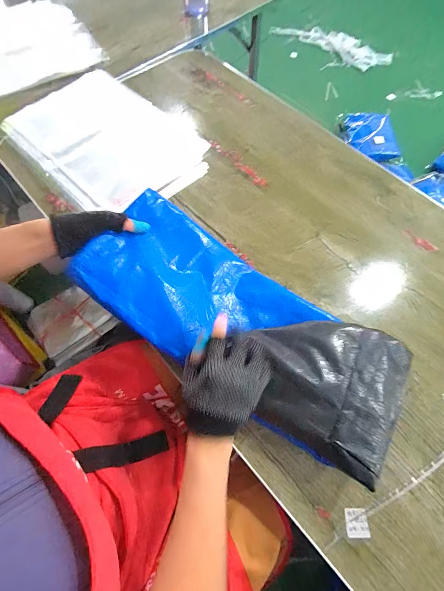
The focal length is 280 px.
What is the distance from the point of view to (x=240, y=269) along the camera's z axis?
0.47 meters

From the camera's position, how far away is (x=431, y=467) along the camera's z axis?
0.38 meters

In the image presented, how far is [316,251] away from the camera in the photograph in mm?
515

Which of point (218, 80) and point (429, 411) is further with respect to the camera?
point (218, 80)

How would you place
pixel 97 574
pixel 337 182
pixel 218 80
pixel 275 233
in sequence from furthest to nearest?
pixel 218 80, pixel 337 182, pixel 275 233, pixel 97 574

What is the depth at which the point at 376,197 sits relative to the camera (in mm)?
568

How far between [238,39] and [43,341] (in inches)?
49.40

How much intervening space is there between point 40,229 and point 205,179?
334mm

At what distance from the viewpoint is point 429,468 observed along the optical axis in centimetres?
37.6

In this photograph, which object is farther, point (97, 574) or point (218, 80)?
point (218, 80)

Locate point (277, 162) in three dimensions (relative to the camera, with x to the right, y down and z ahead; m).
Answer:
(0.118, -0.282, 0.601)

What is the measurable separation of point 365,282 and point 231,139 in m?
0.42

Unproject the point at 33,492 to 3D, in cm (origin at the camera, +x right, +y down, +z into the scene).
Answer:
(-13.6, 14.2, 20.4)

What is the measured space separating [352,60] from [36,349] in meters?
2.01

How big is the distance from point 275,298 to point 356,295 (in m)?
0.14

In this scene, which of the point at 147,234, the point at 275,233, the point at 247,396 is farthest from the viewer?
the point at 275,233

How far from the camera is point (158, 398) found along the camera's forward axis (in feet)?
1.65

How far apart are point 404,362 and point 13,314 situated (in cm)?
104.5

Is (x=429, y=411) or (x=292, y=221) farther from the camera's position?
(x=292, y=221)

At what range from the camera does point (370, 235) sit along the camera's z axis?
531mm

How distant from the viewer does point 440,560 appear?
1.107 ft

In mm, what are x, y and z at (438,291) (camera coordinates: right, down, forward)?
(373, -7, 486)

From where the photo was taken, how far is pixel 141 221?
1.371 feet
